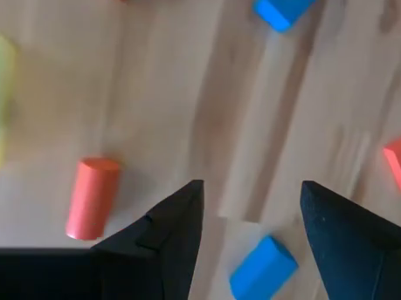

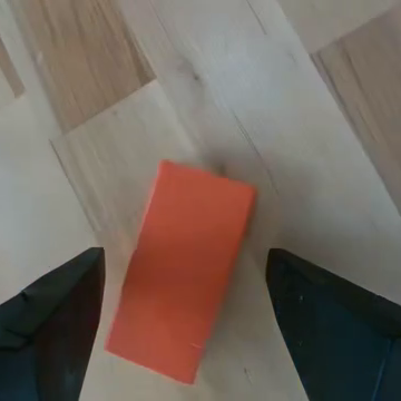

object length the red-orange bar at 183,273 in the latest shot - 6.0 cm
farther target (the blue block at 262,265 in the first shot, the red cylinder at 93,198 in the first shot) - the blue block
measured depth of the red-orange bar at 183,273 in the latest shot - 10.3 cm
